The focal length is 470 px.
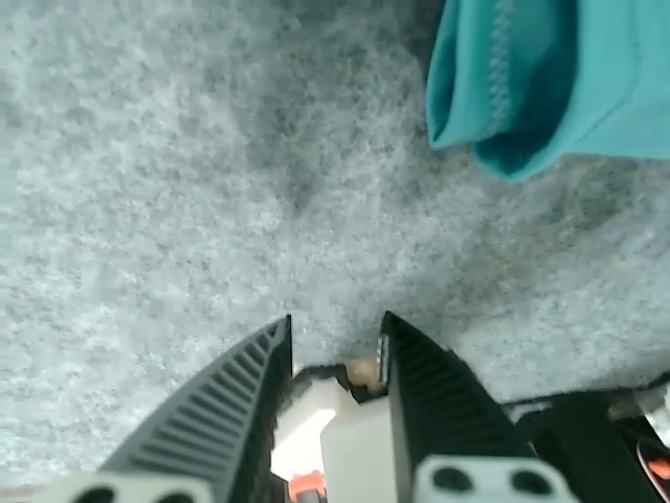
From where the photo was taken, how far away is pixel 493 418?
9.0 centimetres

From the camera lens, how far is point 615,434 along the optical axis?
24.6 cm

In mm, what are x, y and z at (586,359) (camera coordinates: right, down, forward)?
(124, 52, 233)

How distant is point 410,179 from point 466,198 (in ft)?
0.068

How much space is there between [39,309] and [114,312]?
2.1 cm

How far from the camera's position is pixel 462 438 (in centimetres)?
8.5

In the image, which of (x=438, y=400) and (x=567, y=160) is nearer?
(x=438, y=400)

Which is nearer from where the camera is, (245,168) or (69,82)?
(69,82)

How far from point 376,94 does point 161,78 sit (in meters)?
0.049

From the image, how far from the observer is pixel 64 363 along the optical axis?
0.166 meters

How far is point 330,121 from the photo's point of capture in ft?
0.385

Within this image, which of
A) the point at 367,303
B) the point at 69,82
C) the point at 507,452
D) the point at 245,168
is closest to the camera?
the point at 507,452

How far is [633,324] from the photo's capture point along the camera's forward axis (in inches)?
8.50

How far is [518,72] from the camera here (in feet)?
0.360

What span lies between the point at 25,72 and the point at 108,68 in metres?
0.017

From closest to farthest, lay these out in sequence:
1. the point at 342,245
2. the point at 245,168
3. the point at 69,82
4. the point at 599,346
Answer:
the point at 69,82, the point at 245,168, the point at 342,245, the point at 599,346

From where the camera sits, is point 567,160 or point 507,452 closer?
point 507,452

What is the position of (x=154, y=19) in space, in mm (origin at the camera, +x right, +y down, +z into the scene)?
(-36, -47, 95)

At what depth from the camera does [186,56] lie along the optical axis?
0.101 meters

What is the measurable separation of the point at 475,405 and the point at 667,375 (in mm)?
233

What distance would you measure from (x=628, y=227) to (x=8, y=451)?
10.32 inches

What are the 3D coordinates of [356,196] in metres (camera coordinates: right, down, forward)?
(0.006, -0.016, 0.136)

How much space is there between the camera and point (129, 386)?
0.183 metres
